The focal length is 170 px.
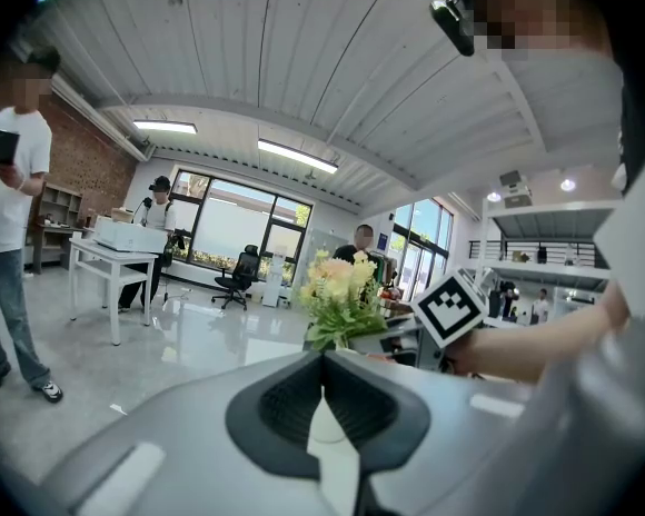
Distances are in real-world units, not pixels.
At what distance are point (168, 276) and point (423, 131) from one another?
5050mm

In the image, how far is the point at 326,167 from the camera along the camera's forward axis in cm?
223.9

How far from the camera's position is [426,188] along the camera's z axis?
2314 millimetres

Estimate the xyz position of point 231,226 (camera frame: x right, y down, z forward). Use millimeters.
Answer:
(-2072, -748, 3544)

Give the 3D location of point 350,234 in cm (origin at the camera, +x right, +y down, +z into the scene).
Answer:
(71.8, -60.9, 420.9)

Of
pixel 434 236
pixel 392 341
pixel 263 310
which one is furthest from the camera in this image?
pixel 434 236

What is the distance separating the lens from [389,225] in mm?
4592

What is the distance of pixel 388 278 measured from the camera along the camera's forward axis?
13.103 ft

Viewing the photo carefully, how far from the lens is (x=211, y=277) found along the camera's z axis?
3.195 m

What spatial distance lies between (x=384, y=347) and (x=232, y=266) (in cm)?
397.9

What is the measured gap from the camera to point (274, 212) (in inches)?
151.41

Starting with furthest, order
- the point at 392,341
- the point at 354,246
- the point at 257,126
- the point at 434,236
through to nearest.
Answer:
the point at 434,236 → the point at 257,126 → the point at 354,246 → the point at 392,341

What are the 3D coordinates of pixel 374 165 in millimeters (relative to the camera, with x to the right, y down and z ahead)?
(727, -1311, 2168)

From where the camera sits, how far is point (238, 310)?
2.518 m

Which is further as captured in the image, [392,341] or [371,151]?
[371,151]

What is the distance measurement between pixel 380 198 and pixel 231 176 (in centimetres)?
331.4

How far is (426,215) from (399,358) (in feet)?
20.065

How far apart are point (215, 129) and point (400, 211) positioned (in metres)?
4.991

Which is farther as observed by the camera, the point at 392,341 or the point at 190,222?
the point at 190,222

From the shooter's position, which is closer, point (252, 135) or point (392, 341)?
point (392, 341)

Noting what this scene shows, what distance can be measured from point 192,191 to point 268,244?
7.296 feet

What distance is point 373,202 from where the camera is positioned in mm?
3662

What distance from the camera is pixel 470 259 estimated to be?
16.998 feet
